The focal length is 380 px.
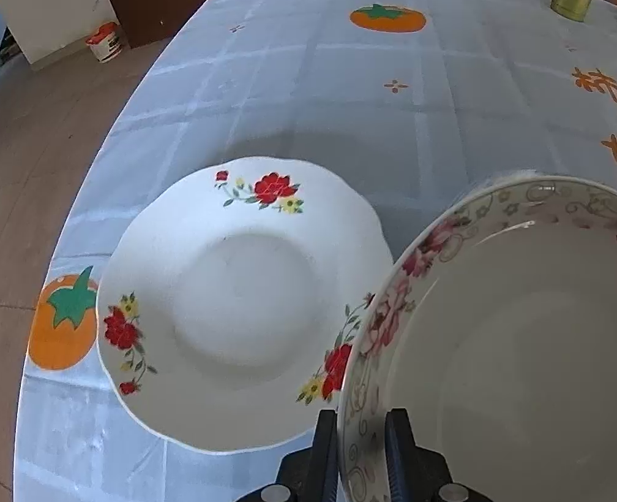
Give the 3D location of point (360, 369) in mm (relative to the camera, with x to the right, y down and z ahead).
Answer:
(16, 36, 109)

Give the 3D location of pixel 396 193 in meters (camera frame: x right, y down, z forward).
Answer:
(0.059, -0.040, 0.252)

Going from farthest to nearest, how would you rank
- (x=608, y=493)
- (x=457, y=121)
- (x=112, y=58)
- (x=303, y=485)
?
(x=112, y=58) → (x=457, y=121) → (x=608, y=493) → (x=303, y=485)

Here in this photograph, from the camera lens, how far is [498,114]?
11.26 inches

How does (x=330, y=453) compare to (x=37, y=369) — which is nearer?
(x=330, y=453)

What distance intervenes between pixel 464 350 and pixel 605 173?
0.250 metres

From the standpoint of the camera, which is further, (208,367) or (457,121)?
(457,121)

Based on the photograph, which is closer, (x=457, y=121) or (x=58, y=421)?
(x=58, y=421)

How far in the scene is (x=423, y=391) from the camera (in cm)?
12.3

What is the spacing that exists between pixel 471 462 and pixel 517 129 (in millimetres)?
272

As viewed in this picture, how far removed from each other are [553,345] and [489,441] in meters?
0.048

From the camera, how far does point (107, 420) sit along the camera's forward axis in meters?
0.203

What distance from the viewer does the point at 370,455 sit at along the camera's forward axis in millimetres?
109

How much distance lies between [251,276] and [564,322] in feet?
0.579

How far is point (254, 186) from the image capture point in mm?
245

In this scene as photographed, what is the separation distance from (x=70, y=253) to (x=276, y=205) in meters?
0.188

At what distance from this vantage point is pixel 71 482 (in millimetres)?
184

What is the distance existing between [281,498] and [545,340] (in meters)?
0.119

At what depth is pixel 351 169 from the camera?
26.8cm

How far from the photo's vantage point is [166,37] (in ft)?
7.556

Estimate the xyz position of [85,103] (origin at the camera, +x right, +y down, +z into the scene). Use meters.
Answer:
(-1.491, -1.039, 2.056)

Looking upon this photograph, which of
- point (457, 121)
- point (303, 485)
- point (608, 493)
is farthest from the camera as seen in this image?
point (457, 121)

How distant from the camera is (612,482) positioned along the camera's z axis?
0.101 meters
